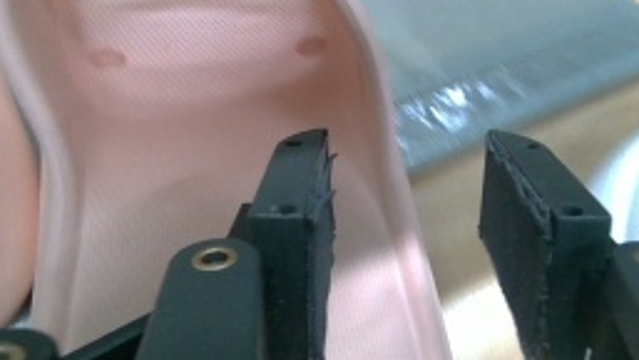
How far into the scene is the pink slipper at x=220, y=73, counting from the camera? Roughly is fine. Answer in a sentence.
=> The distance between the lens and the pink slipper at x=220, y=73 is 17 cm.
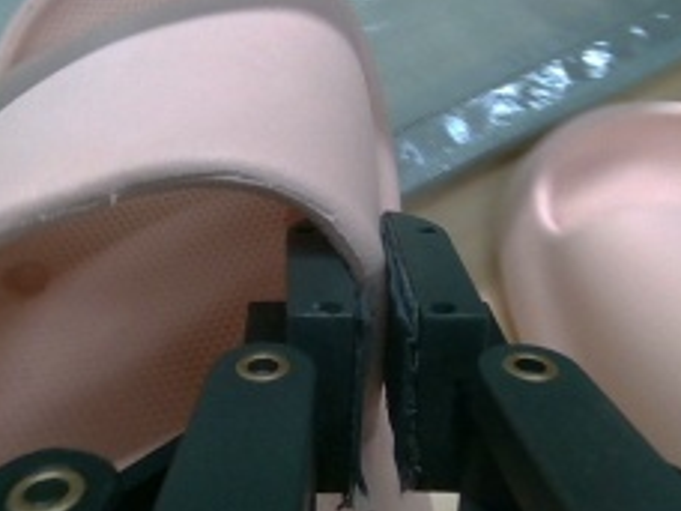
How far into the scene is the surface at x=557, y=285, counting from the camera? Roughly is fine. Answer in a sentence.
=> The distance between the lens and the surface at x=557, y=285 is 18 cm.
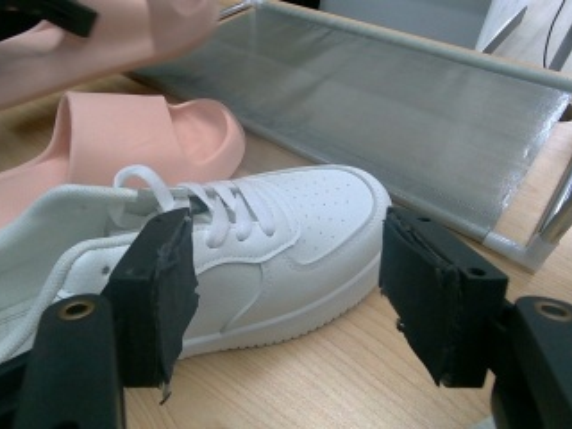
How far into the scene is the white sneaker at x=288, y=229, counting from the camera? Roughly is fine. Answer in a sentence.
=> The distance between the lens and the white sneaker at x=288, y=229 is 20 cm.
